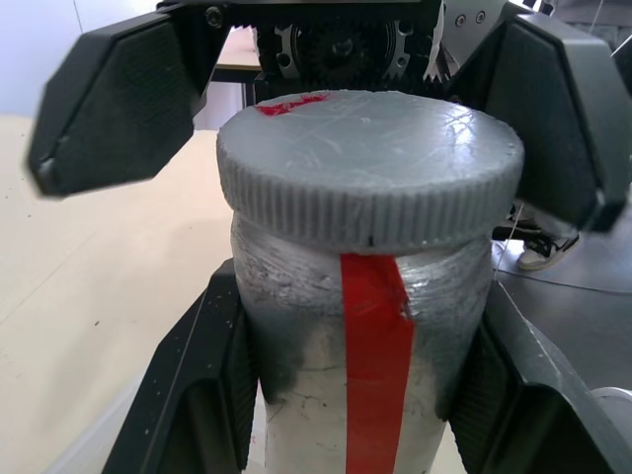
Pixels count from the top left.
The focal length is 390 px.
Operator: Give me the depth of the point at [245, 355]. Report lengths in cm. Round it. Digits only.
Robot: 7
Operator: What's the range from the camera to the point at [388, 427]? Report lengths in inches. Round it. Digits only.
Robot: 3
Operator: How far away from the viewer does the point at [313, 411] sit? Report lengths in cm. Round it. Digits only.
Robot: 7
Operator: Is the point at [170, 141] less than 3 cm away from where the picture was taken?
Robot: Nope.
